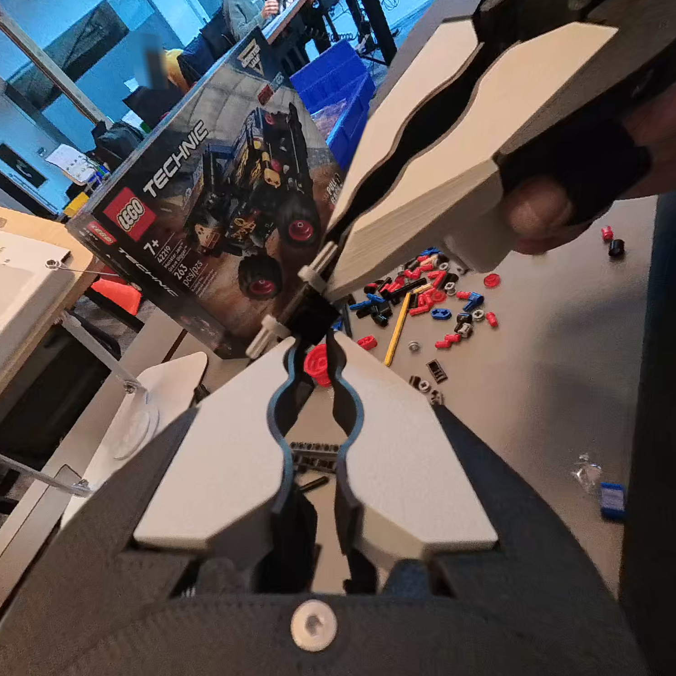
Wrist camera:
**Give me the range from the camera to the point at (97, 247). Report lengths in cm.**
31 centimetres.

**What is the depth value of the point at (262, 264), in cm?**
38 centimetres.

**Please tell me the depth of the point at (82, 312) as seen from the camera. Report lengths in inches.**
133 inches.

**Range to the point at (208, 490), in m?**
0.07 metres.

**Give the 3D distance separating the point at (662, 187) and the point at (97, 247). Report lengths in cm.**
37 centimetres.

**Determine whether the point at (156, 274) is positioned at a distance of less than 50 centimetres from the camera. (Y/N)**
Y.

